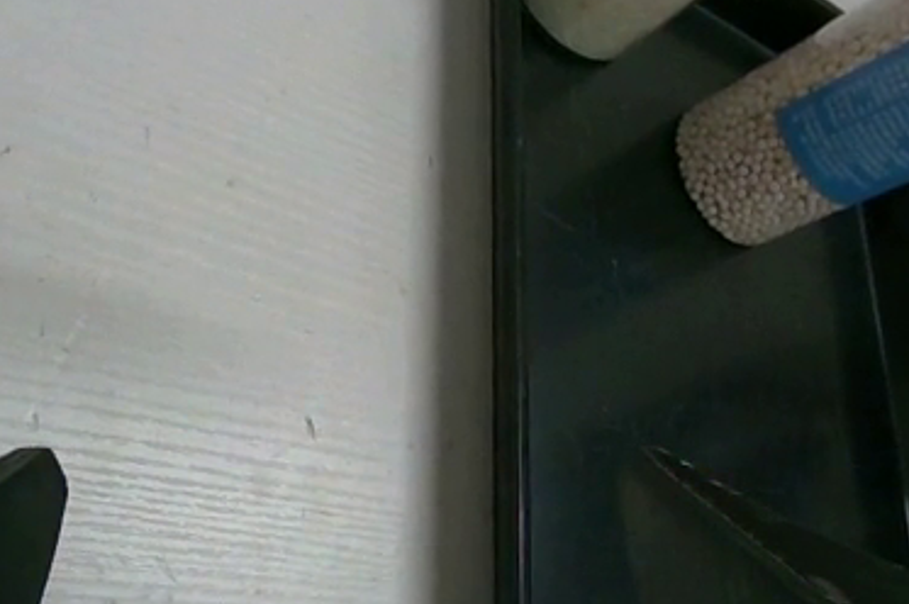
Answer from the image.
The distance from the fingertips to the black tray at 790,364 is 26.2 cm.
